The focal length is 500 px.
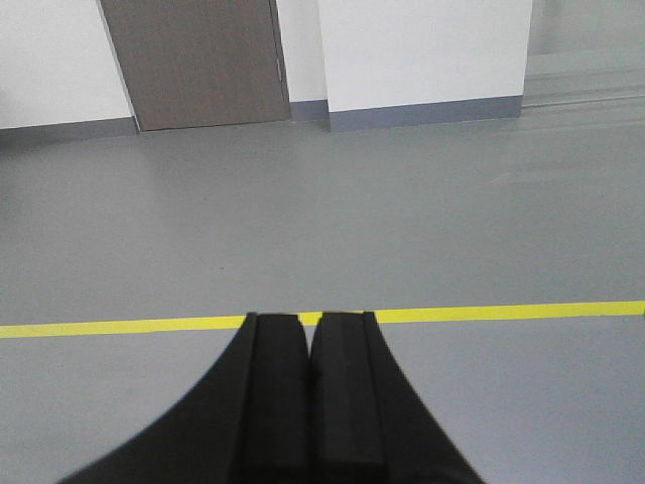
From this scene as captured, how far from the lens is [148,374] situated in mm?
1304

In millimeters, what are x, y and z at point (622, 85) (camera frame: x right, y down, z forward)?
(1534, -662, 2476)

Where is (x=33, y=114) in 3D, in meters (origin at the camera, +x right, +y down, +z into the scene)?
(-1.620, -0.615, 2.943)

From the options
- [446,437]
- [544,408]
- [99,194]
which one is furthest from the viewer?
[99,194]

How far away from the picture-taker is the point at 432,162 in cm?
214.5

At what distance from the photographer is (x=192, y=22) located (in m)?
2.62

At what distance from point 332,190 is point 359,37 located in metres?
0.80

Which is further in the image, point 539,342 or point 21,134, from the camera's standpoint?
point 21,134

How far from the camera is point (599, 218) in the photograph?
5.433 feet

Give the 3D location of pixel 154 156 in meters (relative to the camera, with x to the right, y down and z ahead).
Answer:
(-0.811, -0.326, 2.601)

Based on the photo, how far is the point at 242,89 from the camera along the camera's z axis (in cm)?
277.6

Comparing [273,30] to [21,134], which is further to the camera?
[21,134]

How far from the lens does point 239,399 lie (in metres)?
0.10

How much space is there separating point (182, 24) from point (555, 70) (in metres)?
1.89

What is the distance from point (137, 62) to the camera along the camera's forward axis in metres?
2.74

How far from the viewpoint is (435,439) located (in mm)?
92

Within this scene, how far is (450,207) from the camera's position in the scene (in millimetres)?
1826

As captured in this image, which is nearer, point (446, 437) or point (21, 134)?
point (446, 437)

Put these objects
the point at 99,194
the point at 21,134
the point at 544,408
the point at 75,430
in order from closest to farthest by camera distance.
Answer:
the point at 544,408 → the point at 75,430 → the point at 99,194 → the point at 21,134

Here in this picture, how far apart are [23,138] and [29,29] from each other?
66.5 centimetres

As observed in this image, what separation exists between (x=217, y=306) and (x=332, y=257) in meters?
0.40

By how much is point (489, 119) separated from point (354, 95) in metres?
0.67

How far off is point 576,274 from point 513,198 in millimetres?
456
